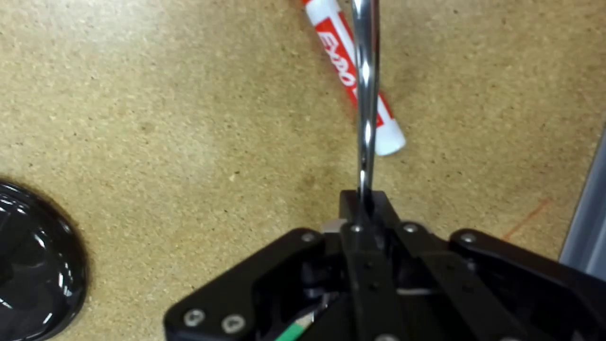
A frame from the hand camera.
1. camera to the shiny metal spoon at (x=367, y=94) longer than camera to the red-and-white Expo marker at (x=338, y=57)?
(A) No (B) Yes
(A)
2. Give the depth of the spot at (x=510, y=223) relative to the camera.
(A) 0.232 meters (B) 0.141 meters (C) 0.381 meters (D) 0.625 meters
(A)
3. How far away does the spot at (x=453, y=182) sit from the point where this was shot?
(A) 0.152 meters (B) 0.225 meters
(B)
